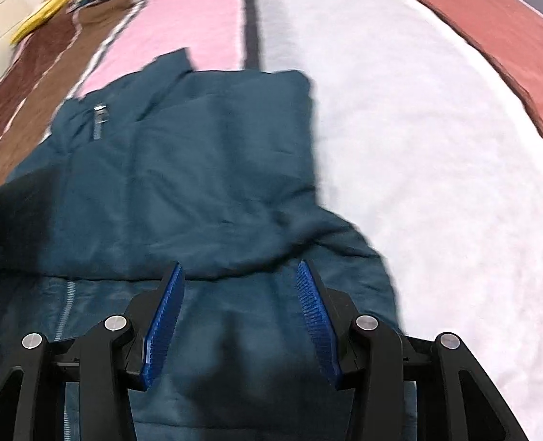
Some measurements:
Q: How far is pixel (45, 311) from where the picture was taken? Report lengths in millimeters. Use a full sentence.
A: Pixel (45, 311) appears at a camera distance of 215 mm.
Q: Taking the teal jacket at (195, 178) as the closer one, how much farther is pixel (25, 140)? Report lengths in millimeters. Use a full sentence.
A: The extra depth of pixel (25, 140) over the teal jacket at (195, 178) is 208 mm.
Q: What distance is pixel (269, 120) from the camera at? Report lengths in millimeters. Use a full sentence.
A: The depth of pixel (269, 120) is 242 mm.
